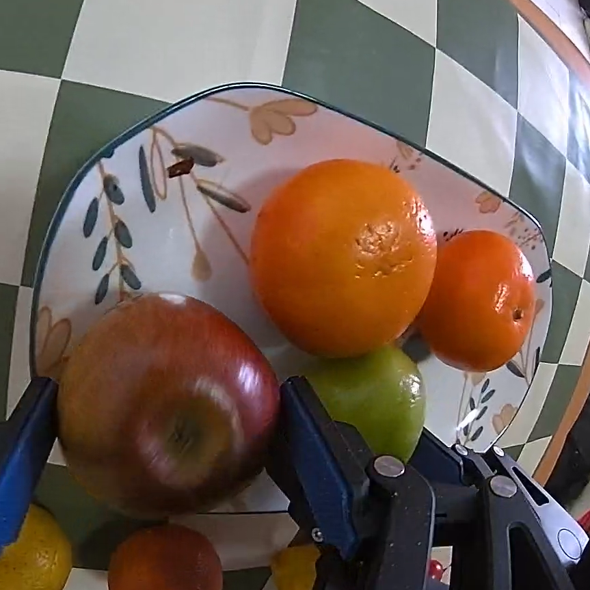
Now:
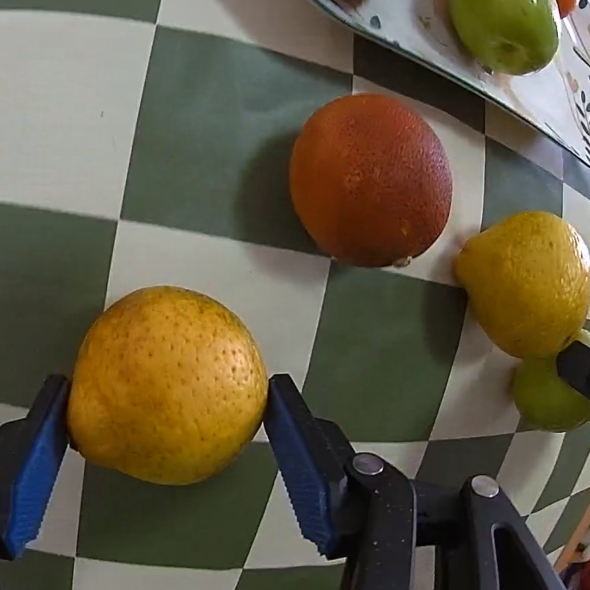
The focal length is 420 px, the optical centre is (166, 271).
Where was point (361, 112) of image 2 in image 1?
[143, 589]
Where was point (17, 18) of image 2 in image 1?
out of view
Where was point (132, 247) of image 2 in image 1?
hidden
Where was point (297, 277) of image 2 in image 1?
hidden
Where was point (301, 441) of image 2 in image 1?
on the gripper
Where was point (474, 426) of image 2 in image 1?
out of view
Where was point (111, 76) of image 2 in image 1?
out of view
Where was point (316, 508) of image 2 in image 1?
on the gripper
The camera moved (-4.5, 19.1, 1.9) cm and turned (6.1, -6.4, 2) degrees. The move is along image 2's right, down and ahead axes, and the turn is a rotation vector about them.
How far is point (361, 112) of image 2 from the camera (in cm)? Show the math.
Same point in image 1: (143, 589)
Lens distortion: too large to triangulate
Depth by eye ≈ 10.4 cm
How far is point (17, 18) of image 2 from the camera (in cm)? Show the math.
Same point in image 1: out of view, so can't triangulate
Depth by eye ≈ 13.3 cm
